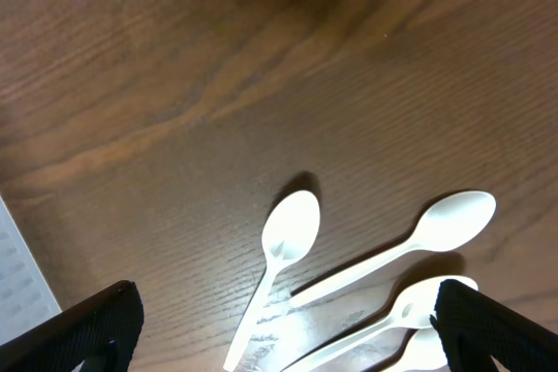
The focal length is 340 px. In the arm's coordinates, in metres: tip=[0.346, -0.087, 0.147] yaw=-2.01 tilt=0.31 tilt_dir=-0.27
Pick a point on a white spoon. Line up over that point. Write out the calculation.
White spoon: pixel (292, 221)
Spot straight below the gripper: (294, 208)
Gap right in the picture ≈ -0.001 m
Gap up in the picture ≈ -0.010 m
Picture right, in the arm's axes = (cos(yaw), sin(yaw)) = (cos(-2.01), sin(-2.01)) = (-0.425, -0.905)
Picture up, in the arm's axes = (-sin(yaw), cos(yaw)) = (0.905, -0.425)
Move = gap right × picture right + gap up × picture up = -0.001 × (-0.425, -0.905) + (-0.010) × (0.905, -0.425) = (-0.009, 0.005) m
New position = tip + move = (0.346, -0.087) + (-0.009, 0.005) = (0.337, -0.082) m
Distance to move = √((-0.009)² + 0.005²) = 0.010 m
Lined up already (within 0.02 m)? 0.010 < 0.02, so yes
